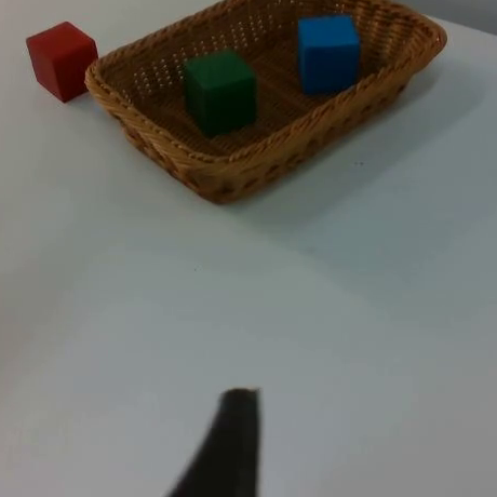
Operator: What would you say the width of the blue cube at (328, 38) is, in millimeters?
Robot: About 54 mm
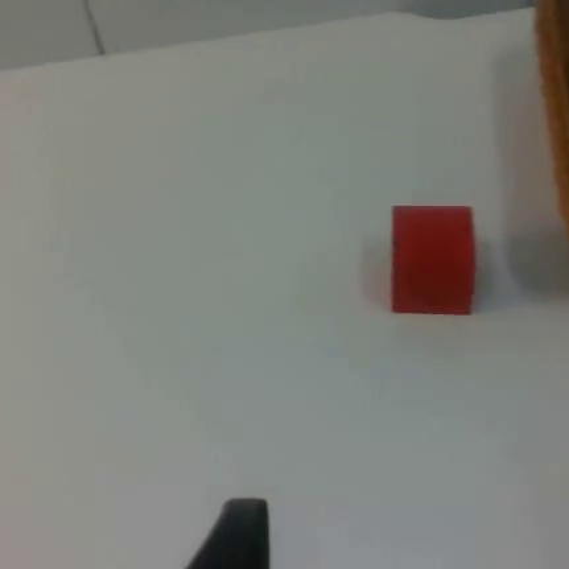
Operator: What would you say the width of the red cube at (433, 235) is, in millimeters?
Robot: About 47 mm
